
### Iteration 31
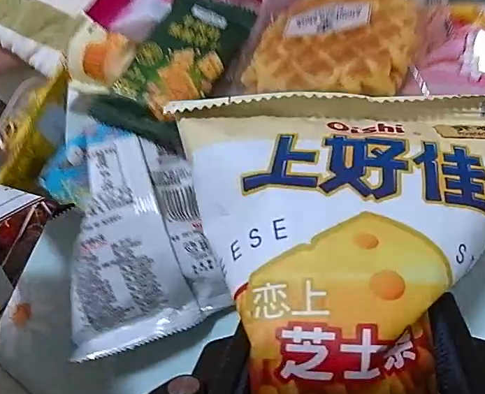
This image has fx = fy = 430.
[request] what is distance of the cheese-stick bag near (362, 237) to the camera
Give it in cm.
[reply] Approximately 8.5 cm
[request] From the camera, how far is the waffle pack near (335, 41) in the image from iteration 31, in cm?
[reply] Approximately 18.8 cm

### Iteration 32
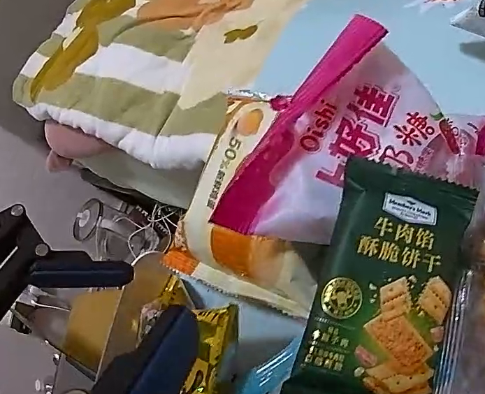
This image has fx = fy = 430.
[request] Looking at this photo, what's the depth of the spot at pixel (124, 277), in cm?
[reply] Approximately 20.7 cm
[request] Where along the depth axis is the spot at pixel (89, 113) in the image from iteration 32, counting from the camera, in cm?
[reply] Approximately 74.8 cm

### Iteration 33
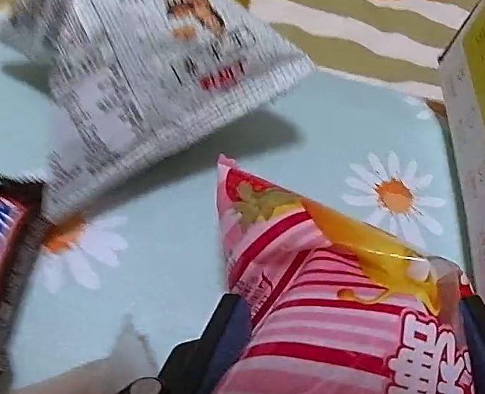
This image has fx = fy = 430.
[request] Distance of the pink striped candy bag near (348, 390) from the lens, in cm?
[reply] Approximately 7.5 cm
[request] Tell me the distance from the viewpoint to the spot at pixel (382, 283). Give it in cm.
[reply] Approximately 9.8 cm
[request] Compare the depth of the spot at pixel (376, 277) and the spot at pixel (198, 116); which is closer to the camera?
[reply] The spot at pixel (376, 277)

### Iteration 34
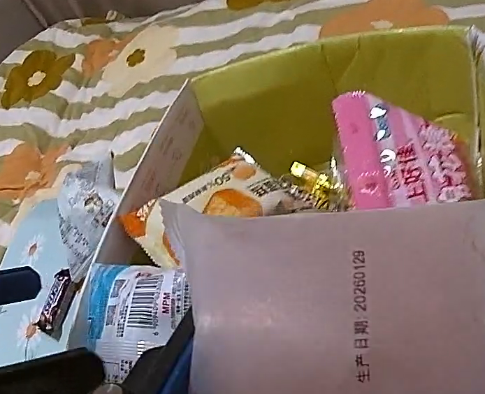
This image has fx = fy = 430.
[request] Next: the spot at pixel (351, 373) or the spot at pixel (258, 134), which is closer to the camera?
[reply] The spot at pixel (351, 373)
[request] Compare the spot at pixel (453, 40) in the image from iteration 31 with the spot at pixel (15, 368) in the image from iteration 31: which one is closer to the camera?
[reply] The spot at pixel (453, 40) in the image from iteration 31
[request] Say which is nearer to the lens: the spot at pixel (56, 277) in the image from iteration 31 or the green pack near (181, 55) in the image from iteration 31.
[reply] The green pack near (181, 55) in the image from iteration 31
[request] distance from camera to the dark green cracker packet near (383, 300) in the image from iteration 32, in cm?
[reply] Approximately 14.4 cm
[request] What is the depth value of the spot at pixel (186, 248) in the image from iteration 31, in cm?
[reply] Approximately 19.3 cm
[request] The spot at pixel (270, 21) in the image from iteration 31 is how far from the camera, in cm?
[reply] Approximately 23.0 cm
